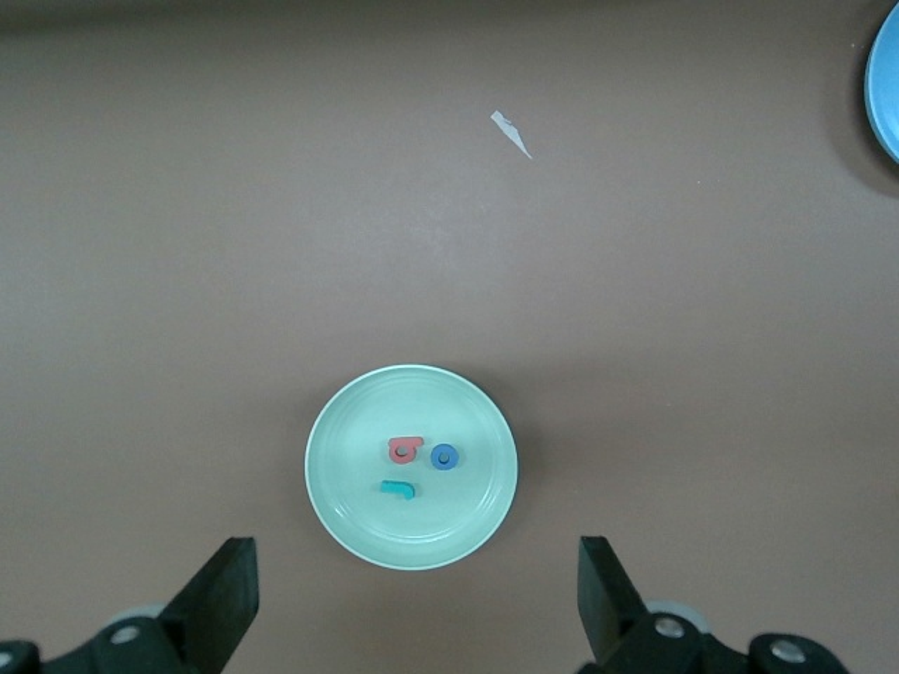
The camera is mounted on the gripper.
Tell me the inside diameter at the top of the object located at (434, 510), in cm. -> 18.5 cm
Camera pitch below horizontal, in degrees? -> 85°
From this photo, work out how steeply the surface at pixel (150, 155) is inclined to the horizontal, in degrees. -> 0°
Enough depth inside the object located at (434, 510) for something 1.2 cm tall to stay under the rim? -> yep
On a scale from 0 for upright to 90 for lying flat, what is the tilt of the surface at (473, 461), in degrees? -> 84°
